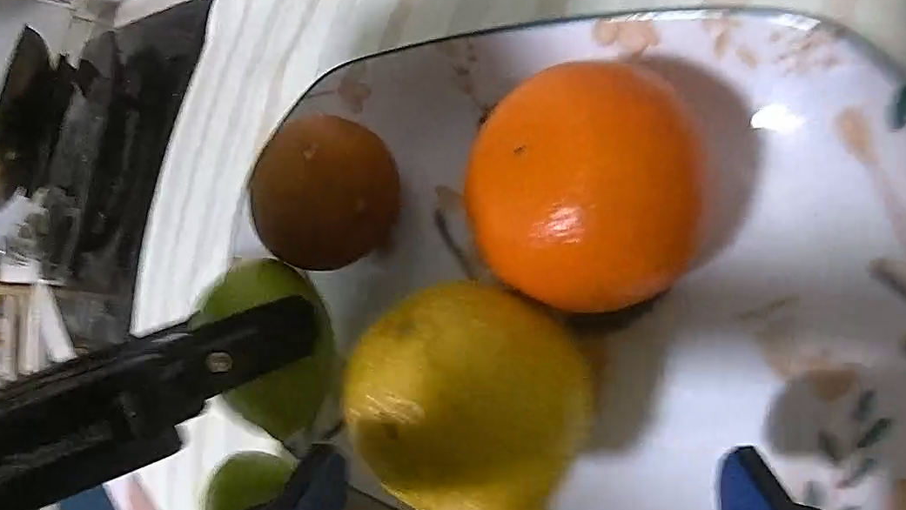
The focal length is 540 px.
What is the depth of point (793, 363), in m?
0.12
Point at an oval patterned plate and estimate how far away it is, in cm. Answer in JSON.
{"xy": [831, 330], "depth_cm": 11.5}
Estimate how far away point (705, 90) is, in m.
0.12
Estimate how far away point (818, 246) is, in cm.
11.7
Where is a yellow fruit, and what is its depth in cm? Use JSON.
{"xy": [464, 392], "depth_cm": 11.1}
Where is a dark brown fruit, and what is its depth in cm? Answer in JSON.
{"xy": [324, 184], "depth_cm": 14.1}
